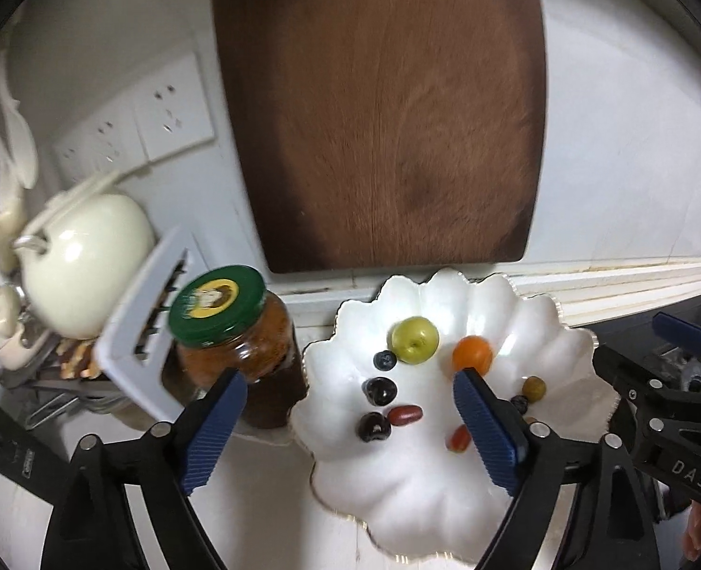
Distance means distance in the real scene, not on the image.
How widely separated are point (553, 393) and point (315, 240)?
280 millimetres

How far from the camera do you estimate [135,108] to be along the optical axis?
0.622 ft

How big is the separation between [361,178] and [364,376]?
0.183 m

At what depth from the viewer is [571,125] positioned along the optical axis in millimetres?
199

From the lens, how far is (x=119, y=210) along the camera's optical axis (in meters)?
0.193

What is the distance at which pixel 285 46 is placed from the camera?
0.517ft

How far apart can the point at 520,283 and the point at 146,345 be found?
0.400m

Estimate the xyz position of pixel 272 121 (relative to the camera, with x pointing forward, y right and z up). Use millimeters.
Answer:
(198, -61, 129)

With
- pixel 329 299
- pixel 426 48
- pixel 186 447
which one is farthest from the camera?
pixel 329 299

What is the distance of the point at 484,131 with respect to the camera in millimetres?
194

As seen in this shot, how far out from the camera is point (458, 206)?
23.8cm

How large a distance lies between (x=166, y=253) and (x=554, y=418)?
15.50 inches

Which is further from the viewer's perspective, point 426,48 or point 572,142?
point 572,142

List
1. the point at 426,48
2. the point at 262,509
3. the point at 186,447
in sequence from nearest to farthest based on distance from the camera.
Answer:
the point at 186,447
the point at 426,48
the point at 262,509

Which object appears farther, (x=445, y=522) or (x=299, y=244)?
(x=299, y=244)

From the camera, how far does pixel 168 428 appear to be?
6.7cm

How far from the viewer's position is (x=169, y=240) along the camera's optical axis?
237mm

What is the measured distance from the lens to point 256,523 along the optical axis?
182 mm

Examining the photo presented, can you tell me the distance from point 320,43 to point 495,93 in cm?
13.9

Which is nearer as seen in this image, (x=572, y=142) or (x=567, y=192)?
(x=572, y=142)

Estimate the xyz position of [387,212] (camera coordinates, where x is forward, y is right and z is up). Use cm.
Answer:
(24.6, 3.2, 6.3)

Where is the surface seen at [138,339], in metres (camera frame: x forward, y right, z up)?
(0.169, -0.156, -0.039)

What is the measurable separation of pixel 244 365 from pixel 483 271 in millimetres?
275
